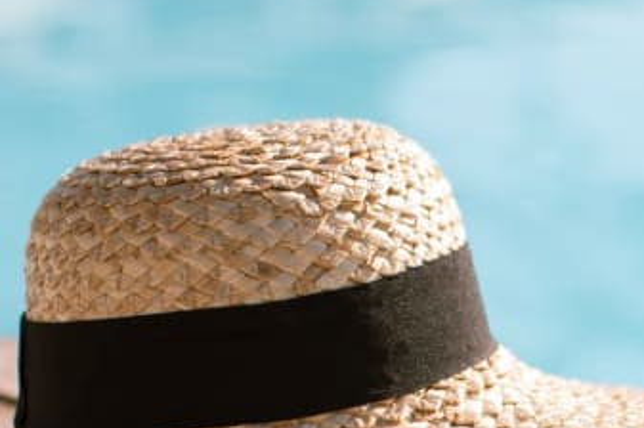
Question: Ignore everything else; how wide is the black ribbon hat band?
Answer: 4.9cm.

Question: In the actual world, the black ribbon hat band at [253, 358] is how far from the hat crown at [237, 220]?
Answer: 5.6cm.

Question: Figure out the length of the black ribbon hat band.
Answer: 19.2cm.

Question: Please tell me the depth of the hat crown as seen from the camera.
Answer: 119.0cm.

